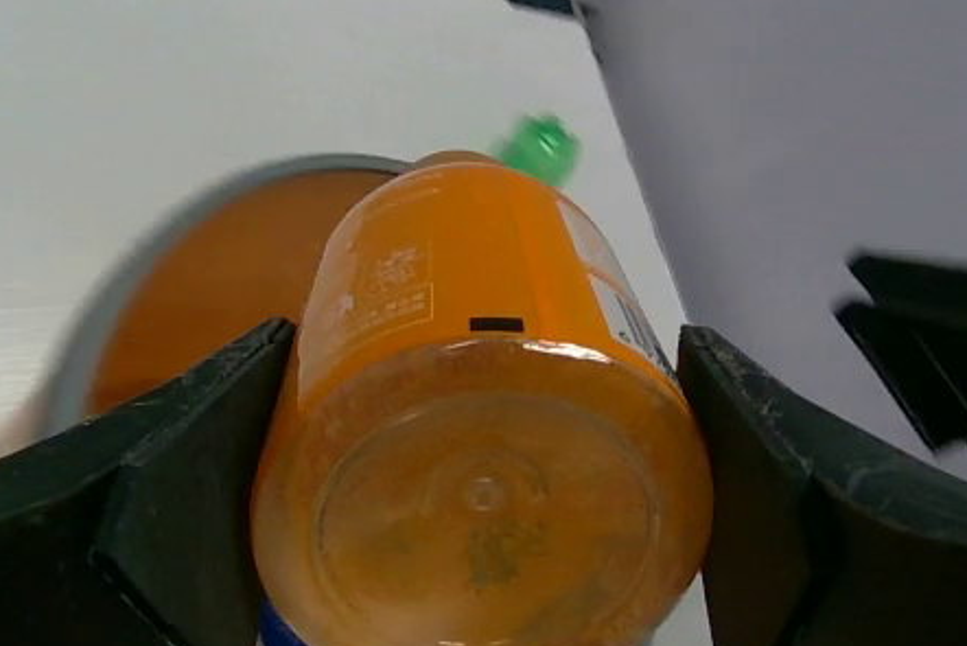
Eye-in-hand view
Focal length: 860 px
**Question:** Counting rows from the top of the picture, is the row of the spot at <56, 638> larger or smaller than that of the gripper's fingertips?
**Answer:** larger

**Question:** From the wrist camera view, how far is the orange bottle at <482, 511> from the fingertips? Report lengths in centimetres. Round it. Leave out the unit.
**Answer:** 4

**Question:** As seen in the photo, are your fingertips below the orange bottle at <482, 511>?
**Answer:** no

